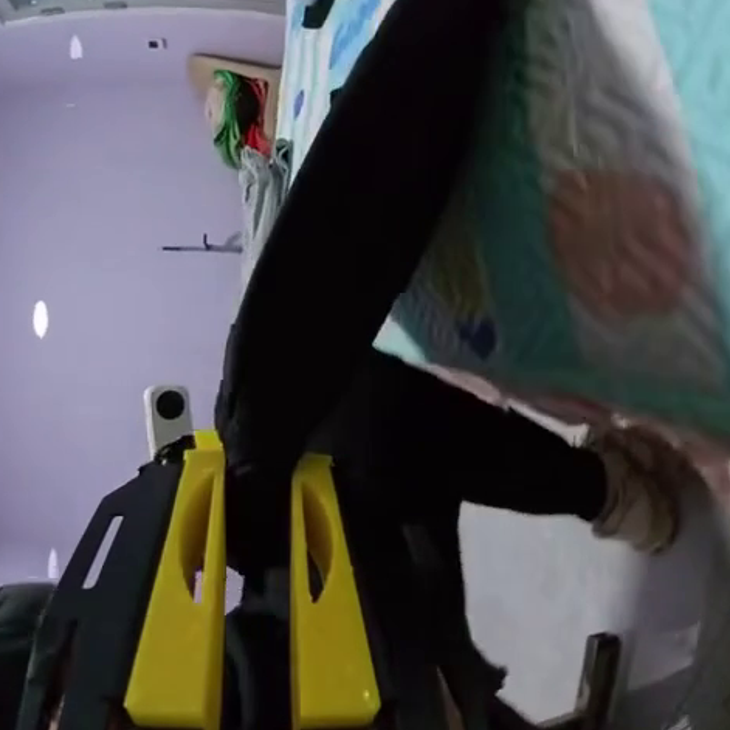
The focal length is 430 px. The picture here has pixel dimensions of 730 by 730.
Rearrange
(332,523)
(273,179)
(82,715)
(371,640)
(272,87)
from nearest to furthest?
(82,715) < (371,640) < (332,523) < (273,179) < (272,87)

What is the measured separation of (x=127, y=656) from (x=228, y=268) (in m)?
2.69

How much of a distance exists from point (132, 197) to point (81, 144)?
0.52m

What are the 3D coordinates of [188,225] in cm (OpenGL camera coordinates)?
(-101.9, 88.3, -246.4)

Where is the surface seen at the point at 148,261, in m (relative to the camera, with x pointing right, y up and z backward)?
(-1.269, 0.678, -2.413)

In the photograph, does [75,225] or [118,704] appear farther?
[75,225]

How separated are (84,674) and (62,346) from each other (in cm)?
289.0

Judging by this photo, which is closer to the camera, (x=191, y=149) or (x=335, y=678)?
(x=335, y=678)

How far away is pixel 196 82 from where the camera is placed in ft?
7.41

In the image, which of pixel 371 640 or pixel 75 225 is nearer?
pixel 371 640

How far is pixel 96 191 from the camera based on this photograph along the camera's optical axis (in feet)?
7.48

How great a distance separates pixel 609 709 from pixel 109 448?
2809mm

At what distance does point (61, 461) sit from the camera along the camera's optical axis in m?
2.31

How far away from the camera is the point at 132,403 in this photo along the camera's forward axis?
8.075 ft

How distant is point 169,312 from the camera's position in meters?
2.48

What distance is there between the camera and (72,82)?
2131mm

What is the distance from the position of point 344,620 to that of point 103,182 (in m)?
2.97

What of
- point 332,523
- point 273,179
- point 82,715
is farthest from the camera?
point 273,179

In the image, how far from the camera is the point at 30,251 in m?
2.18

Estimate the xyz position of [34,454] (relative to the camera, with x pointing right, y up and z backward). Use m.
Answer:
(-2.145, -0.516, -2.254)

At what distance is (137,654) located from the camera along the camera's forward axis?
5.1cm

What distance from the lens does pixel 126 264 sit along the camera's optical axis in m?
2.38

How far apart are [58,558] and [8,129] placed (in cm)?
296.5
